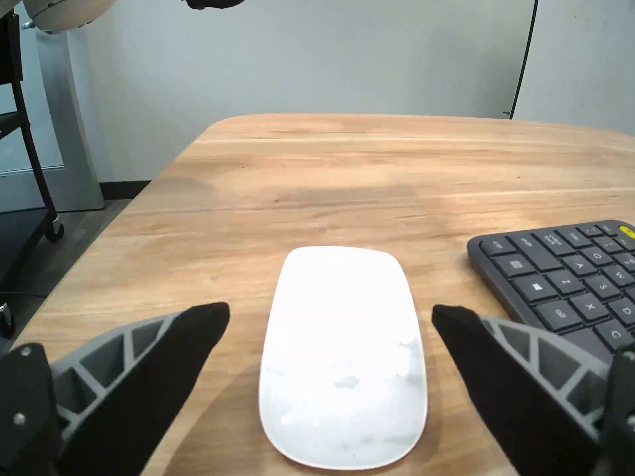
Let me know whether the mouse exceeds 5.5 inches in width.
no

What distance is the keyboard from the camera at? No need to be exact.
5 inches

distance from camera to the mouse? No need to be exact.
5 inches

